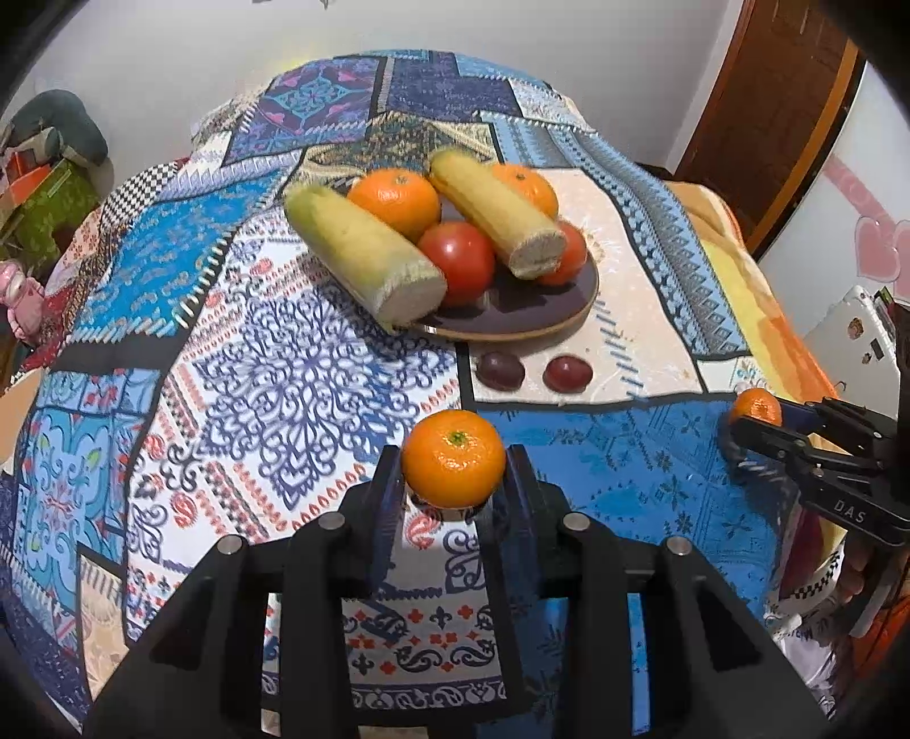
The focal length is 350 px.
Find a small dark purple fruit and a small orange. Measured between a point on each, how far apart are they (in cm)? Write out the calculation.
Small dark purple fruit: pixel (500, 370), depth ≈ 17.1 cm
Small orange: pixel (453, 455), depth ≈ 10.3 cm
Gap across the image ≈ 3.3 cm
Depth gap = 17.1 − 10.3 = 6.8 cm
Total distance = √(gap across the image² + depth gap²) = √(3.3² + 6.8²) = 7.6 cm
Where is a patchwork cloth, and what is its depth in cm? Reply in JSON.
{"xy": [219, 391], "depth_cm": 15.1}
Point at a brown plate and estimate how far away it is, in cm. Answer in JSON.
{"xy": [516, 308], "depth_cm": 21.0}
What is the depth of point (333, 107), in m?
0.366
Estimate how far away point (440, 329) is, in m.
0.170
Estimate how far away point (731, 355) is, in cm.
21.9
